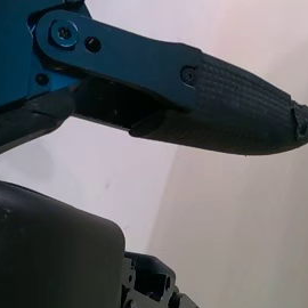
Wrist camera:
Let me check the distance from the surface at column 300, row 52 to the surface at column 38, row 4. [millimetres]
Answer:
Roughly 937 mm.
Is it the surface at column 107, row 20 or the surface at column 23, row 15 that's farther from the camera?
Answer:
The surface at column 107, row 20, I'd say.
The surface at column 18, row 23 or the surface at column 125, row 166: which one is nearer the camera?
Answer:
The surface at column 18, row 23, I think.
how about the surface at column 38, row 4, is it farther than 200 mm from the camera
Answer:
no
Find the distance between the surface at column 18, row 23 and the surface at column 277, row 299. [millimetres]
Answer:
850 mm or so.
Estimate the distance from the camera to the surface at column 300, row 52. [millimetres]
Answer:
I'd say 947 mm.
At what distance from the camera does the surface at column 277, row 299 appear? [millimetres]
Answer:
Estimated at 849 mm.
